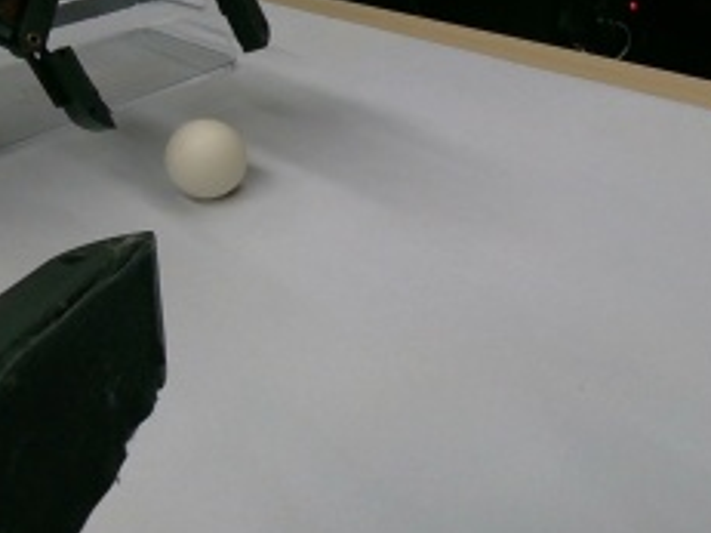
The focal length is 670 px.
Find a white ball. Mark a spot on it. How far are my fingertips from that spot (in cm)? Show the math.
Where the fingertips would meet: pixel (473, 242), depth ≈ 11.2 cm
White ball: pixel (207, 149), depth ≈ 32.6 cm
Forward = object depth - fingertip depth = 32.6 - 11.2 = 21.4 cm
Right of the fingertips ≈ -11.2 cm
Down from the fingertips ≈ -3.3 cm
Total distance = √(forward² + right² + down²) = √(21.4² + (-11.2)² + (-3.3)²) = 24.4 cm
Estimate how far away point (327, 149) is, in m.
0.389
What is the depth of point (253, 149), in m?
0.393
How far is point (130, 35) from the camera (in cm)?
58.5
